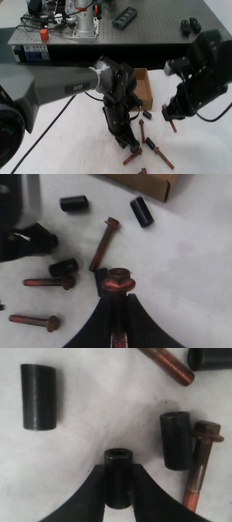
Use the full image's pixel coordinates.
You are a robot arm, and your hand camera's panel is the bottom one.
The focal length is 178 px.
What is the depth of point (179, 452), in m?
0.107
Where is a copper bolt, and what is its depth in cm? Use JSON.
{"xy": [201, 464], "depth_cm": 11.5}
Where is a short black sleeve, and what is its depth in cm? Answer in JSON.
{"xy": [119, 483], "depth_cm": 10.5}
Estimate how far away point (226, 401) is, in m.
0.123
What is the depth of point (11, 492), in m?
0.125
